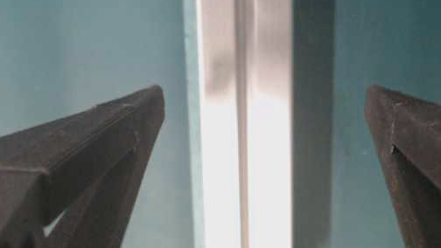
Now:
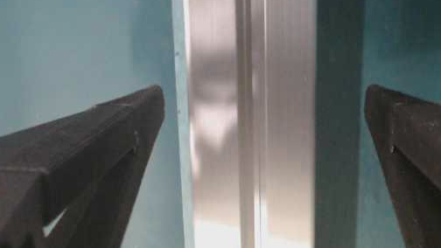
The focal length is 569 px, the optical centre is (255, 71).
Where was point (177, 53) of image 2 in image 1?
[187, 35]
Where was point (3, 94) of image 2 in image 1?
[47, 68]
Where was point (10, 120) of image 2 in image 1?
[52, 89]
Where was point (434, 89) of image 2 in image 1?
[392, 64]
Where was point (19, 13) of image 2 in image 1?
[62, 3]
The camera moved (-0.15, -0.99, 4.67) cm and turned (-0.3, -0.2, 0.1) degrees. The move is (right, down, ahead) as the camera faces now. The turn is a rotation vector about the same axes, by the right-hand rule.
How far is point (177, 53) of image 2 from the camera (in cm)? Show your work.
Same point in image 1: (187, 35)
Lens distortion: small
With the camera's turn undone = (187, 35) rotated by (0.3, 0.2, -0.1) degrees = (189, 32)
Disparity in y = 32 − 53 = -21 px
Pixels from centre = 32 − 71 = -39 px
Depth = (focal length × move down − pixels from centre × move ahead) ÷ disparity = (569 × (-0.99) − (-39) × 4.67) ÷ (-21) = (-563.31 − (-182.13)) ÷ (-21) = -381.18 ÷ (-21) = 18.2 cm
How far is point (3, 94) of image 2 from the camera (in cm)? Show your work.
Same point in image 1: (47, 68)
Lens distortion: small
With the camera's turn undone = (47, 68) rotated by (0.3, 0.2, -0.1) degrees = (49, 65)
Disparity in x = 49 − 3 = 46 px
Pixels from centre = 49 − 255 = -206 px
Depth = (focal length × move right − pixels from centre × move ahead) ÷ disparity = (569 × (-0.15) − (-206) × 4.67) ÷ 46 = (-85.35 − (-962.02)) ÷ 46 = 876.67 ÷ 46 = 19.1 cm
